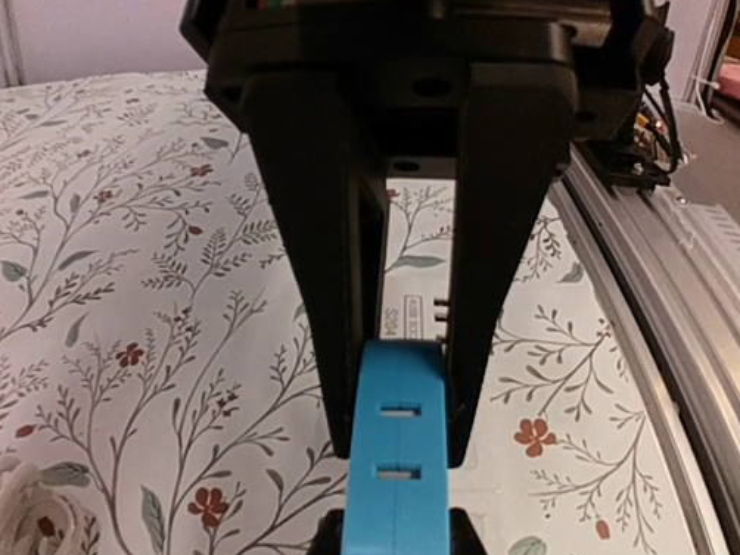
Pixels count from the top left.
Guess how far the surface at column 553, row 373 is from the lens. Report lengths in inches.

8.7 in

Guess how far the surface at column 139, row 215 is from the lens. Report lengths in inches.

12.0 in

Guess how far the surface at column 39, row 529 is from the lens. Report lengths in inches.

5.8 in

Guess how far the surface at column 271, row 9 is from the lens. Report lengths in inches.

3.5 in

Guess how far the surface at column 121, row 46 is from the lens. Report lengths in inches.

23.4 in

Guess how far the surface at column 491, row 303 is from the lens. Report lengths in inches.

3.5 in

